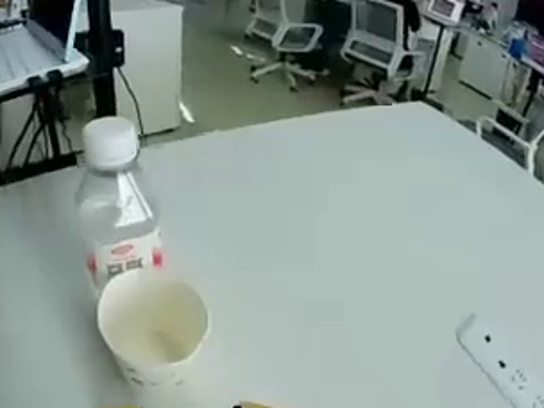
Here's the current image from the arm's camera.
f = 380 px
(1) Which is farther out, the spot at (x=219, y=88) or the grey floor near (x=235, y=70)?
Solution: I think the grey floor near (x=235, y=70).
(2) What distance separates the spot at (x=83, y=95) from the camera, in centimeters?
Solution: Depth: 218.1 cm.
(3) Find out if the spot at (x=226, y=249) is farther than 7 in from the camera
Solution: yes
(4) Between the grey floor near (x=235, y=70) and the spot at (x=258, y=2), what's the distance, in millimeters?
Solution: That's roughly 654 mm.
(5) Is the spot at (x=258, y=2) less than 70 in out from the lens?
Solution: no
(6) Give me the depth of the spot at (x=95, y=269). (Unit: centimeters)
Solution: 23.1 cm or so.
